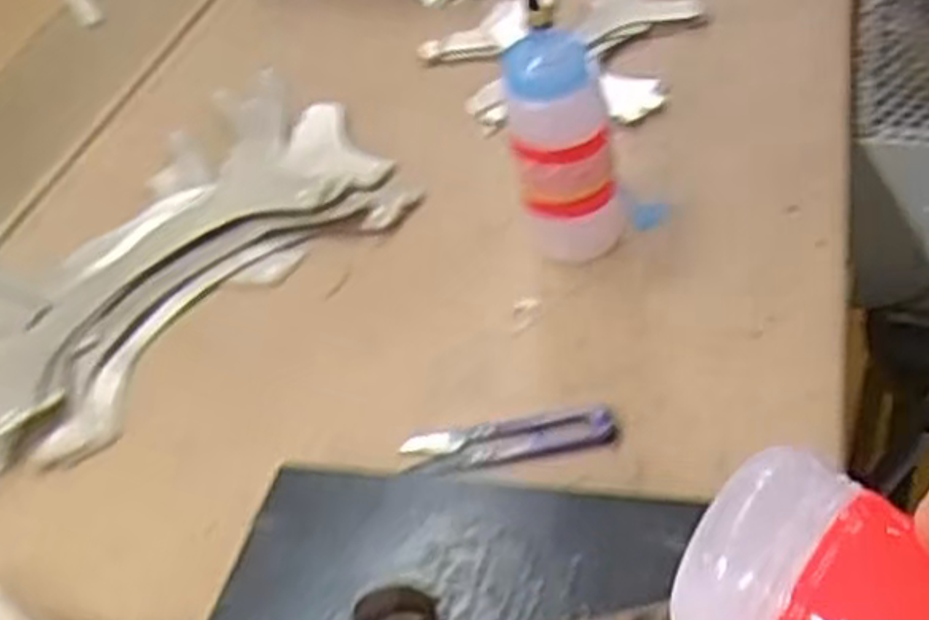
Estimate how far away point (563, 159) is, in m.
0.57
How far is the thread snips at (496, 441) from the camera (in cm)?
52.0
